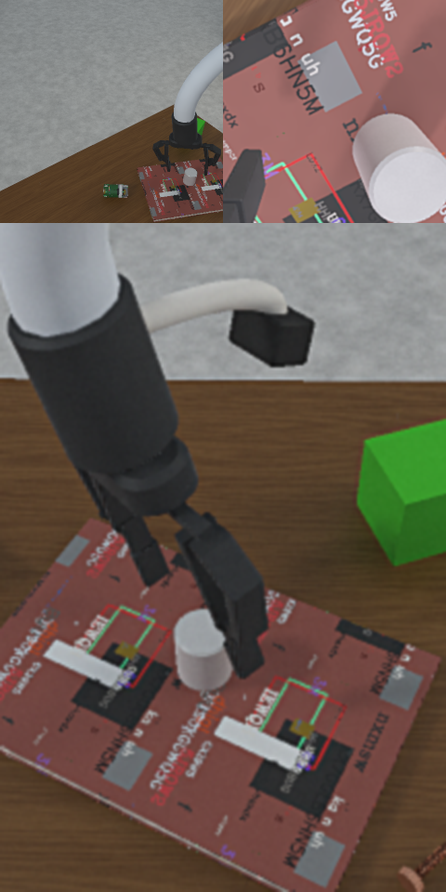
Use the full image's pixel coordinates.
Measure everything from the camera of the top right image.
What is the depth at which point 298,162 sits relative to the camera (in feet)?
0.596

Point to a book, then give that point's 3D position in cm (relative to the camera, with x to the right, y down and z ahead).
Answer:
(368, 47), at (1.4, -2.6, 16.9)

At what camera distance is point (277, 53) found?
16.5 cm

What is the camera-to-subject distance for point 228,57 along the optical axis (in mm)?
163

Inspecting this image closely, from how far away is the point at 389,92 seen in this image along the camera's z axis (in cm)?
17.6

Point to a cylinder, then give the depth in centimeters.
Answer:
(401, 169), 14.5 centimeters

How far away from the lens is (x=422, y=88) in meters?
0.177
